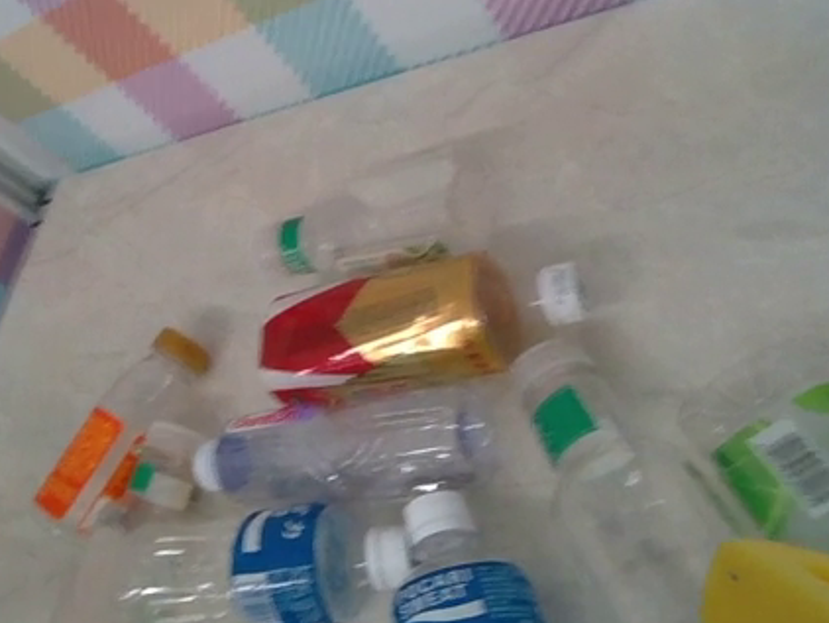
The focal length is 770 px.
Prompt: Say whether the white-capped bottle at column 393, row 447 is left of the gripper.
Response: nope

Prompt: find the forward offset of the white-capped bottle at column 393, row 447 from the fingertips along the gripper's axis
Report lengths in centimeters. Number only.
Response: 25

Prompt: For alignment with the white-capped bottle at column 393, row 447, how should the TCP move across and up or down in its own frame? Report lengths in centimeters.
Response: 4 to the right / 17 down

